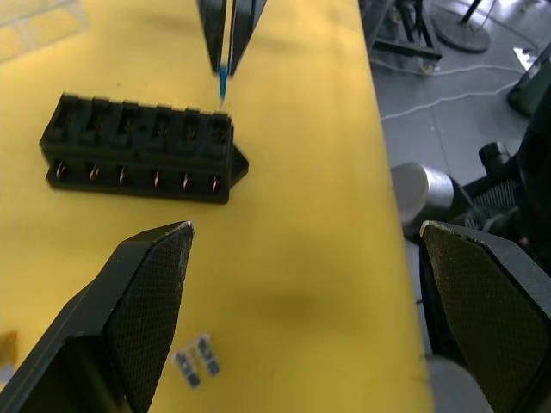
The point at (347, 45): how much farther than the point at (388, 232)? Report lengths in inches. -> 3.9
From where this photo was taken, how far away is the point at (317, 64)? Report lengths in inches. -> 10.9
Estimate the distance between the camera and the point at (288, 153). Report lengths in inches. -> 8.6
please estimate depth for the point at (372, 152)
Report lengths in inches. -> 9.3
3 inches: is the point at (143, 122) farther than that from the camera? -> Yes
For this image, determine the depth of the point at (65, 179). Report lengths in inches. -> 6.7
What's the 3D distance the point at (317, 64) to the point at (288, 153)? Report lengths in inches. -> 4.1
